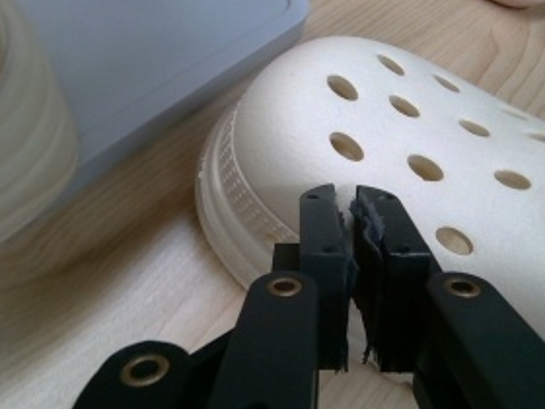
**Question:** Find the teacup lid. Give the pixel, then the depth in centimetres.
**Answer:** No teacup lid in view, so I can't say.

**Question:** between point column 331, row 228 and point column 45, row 372 which is further from camera
Reply in plain English.
**Answer:** Farther: point column 45, row 372

**Question:** how far apart point column 294, row 234 and the clog seen at column 475, row 166
[centimetres] Reply in plain English.
**Answer:** It comes to 4.7 centimeters.

